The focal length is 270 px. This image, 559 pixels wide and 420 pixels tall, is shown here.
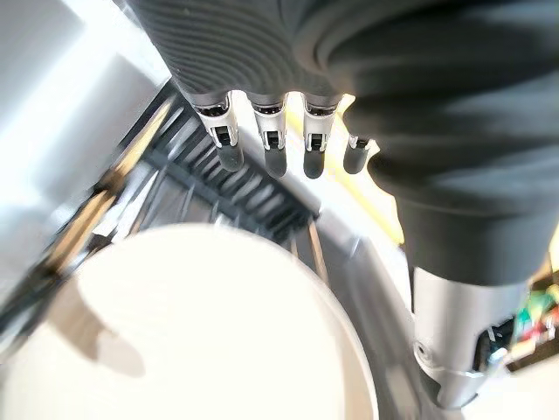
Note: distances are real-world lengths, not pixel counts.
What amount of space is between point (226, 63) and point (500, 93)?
65mm

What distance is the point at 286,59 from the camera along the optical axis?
0.07 m

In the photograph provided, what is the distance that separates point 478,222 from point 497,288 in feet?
0.06

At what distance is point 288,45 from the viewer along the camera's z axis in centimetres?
6.5

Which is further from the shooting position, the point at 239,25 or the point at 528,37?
the point at 239,25

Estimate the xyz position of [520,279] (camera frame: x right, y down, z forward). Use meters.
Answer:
(0.051, 0.012, 0.060)

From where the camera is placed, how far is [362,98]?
60mm

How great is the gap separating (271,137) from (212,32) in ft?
0.31

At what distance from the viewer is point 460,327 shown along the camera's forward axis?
6.9cm

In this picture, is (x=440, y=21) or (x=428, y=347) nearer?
(x=440, y=21)

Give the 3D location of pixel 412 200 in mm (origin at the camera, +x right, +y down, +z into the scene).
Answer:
(28, -6, 61)

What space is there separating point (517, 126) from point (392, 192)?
0.082 feet

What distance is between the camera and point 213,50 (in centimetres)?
7.2

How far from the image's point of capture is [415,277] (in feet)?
0.24

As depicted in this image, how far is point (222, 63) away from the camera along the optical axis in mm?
77

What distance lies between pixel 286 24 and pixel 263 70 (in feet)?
0.07

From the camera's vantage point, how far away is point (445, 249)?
0.202ft

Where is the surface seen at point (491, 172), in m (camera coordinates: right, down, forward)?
(0.037, -0.010, 0.050)

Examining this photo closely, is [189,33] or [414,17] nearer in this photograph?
[414,17]

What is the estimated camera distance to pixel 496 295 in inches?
2.44

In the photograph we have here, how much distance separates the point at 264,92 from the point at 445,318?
0.277 ft
